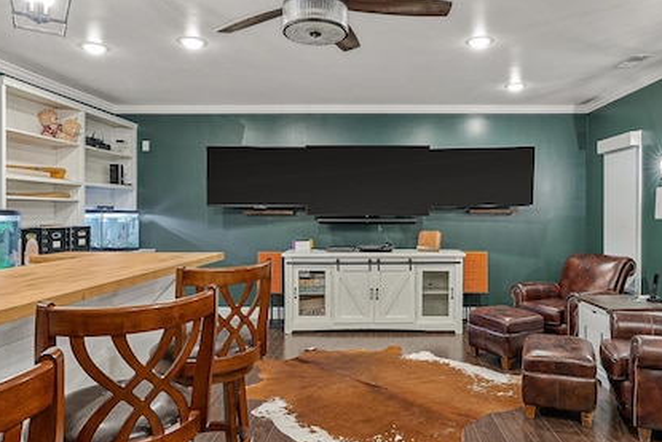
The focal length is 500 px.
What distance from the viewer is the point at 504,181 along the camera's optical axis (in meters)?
5.84

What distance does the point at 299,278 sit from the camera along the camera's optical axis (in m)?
5.52

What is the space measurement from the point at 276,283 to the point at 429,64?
299 centimetres

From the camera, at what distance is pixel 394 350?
475 centimetres

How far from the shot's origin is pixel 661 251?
174 inches

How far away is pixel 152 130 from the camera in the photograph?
250 inches

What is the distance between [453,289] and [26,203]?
4.36 m

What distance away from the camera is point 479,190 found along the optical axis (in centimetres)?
586

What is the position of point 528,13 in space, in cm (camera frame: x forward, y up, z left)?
(327, 136, -130)

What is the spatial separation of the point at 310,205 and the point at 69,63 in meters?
2.73

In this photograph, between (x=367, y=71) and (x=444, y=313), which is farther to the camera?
(x=444, y=313)

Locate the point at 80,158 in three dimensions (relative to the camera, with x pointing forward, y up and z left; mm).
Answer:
(5309, 626, 2529)

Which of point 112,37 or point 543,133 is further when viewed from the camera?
point 543,133

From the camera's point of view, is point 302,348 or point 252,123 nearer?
point 302,348

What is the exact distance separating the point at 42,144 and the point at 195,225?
6.00 feet

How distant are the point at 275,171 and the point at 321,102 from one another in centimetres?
97

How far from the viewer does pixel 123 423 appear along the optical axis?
4.24 ft

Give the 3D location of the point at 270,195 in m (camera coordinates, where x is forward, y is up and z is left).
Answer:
(6.02, 0.30, 0.70)

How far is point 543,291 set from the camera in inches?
198

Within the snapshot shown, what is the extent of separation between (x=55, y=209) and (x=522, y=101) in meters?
5.18

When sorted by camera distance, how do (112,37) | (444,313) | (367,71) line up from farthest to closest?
(444,313) → (367,71) → (112,37)

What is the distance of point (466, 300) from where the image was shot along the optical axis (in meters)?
6.00

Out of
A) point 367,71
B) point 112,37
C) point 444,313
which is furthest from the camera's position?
point 444,313
